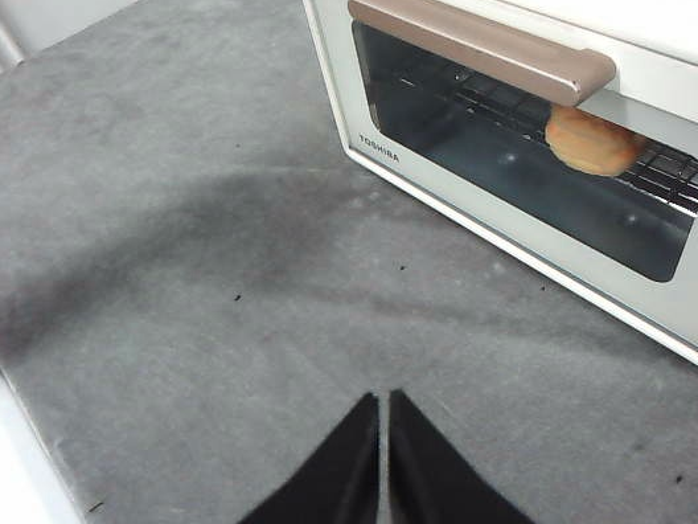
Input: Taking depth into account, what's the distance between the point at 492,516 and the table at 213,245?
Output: 42.8 cm.
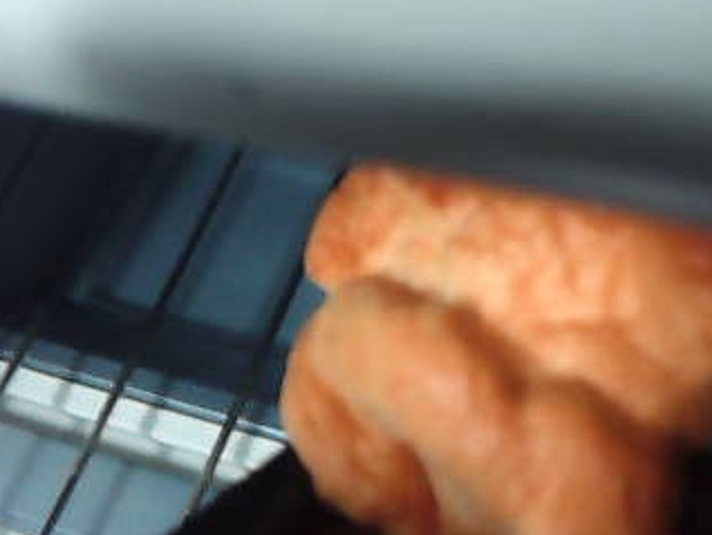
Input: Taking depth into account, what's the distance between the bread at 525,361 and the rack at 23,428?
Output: 16.9 cm.
